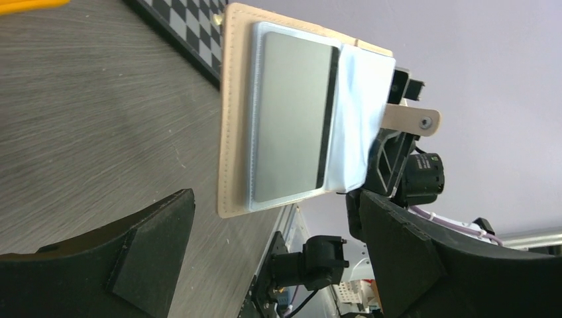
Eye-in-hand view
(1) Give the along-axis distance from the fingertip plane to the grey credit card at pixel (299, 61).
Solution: 4 cm
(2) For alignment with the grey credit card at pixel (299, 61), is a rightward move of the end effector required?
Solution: yes
